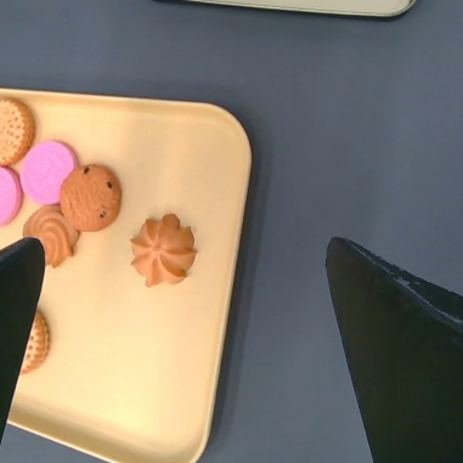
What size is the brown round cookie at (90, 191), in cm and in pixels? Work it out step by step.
Real size ≈ 4.4 cm
Opposite edges: (90, 164), (90, 231)
Size in the image = 231 − 164 = 67 px
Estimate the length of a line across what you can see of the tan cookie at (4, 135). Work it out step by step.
Real size ≈ 4.7 cm
Opposite edges: (4, 99), (4, 164)
Size in the image = 164 − 99 = 65 px
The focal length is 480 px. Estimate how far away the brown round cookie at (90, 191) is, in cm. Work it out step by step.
Distance from the camera = focal length × real size / size in the image = 480 × 4.4 / 67 = 31.5 cm
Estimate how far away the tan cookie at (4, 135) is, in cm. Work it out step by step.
Distance from the camera = focal length × real size / size in the image = 480 × 4.7 / 65 = 34.7 cm
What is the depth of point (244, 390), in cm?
27.5
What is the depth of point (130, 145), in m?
0.31
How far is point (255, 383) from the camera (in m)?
0.27
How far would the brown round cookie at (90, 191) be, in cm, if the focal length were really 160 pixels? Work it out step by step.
Distance from the camera = focal length × real size / size in the image = 160 × 4.4 / 67 = 10.5 cm
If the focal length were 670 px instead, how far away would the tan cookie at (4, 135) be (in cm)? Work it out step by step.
Distance from the camera = focal length × real size / size in the image = 670 × 4.7 / 65 = 48.4 cm
